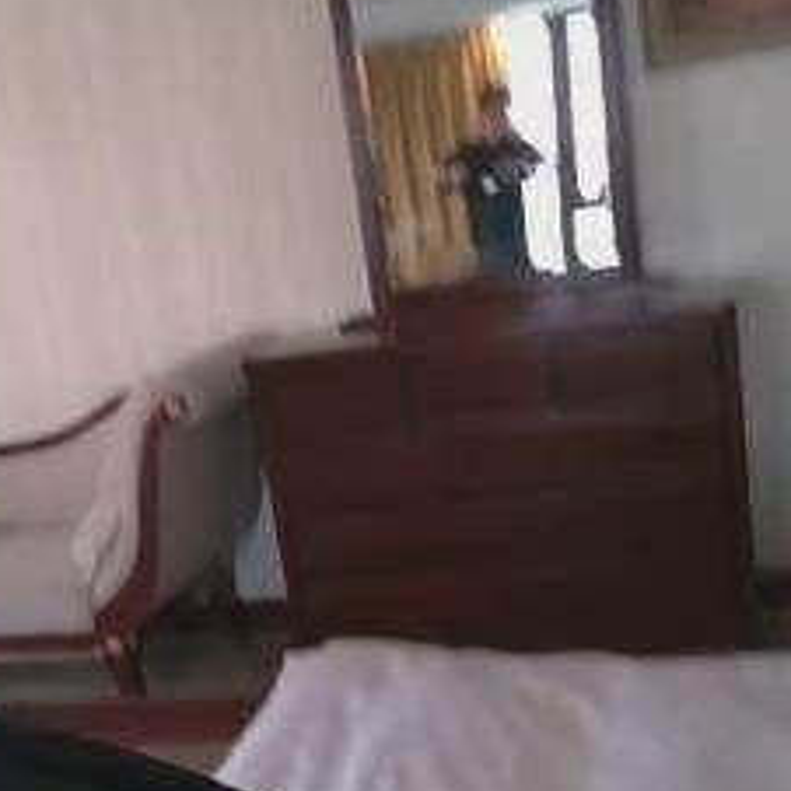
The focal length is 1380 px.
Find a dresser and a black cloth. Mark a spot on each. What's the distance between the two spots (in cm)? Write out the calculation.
Dresser: pixel (509, 467), depth ~ 324.8 cm
Black cloth: pixel (484, 166), depth ~ 346.3 cm
Difference in the image plane ~ 78.4 cm
Depth difference = 346.3 - 324.8 = 21.5 cm
Straight-line distance = sqrt(difference in the image plane**2 + depth difference**2) = sqrt(78.4**2 + 21.5**2) = 81.3 cm
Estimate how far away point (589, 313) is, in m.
3.129
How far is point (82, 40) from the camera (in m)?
3.732
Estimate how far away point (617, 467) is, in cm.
316.6
